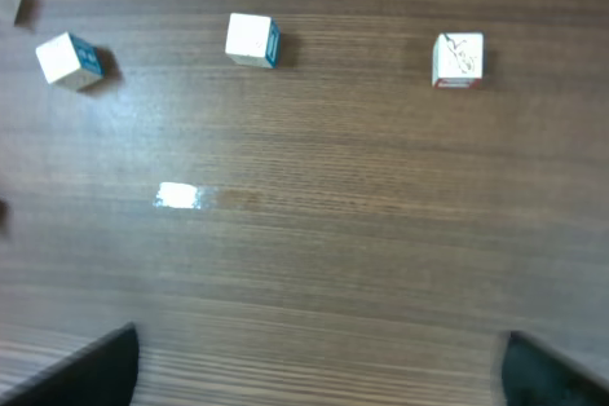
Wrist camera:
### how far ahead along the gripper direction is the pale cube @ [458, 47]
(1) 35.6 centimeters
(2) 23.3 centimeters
2

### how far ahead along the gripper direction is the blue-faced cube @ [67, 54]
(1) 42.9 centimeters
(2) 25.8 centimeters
2

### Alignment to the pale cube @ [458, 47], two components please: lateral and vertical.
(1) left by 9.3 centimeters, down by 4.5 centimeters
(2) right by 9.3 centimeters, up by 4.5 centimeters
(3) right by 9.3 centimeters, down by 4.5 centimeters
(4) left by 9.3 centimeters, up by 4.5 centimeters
2

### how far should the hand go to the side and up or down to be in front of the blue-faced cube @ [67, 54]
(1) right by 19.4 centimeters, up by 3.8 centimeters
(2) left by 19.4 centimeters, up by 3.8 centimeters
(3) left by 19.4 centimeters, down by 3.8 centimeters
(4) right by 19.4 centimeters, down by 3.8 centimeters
2

